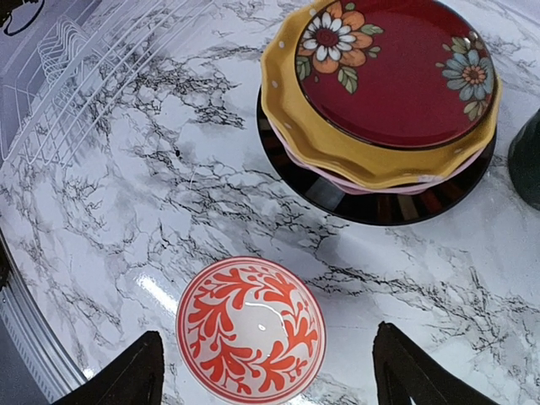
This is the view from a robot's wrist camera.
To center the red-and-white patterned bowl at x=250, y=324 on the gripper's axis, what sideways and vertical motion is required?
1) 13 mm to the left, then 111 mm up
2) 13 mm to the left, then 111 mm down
2

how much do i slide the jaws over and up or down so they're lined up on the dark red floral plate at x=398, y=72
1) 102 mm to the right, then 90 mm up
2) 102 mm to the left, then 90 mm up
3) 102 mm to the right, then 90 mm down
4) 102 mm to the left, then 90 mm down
1

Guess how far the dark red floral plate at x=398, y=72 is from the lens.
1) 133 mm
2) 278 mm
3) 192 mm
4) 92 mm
3

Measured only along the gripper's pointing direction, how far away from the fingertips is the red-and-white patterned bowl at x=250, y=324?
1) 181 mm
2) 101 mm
2

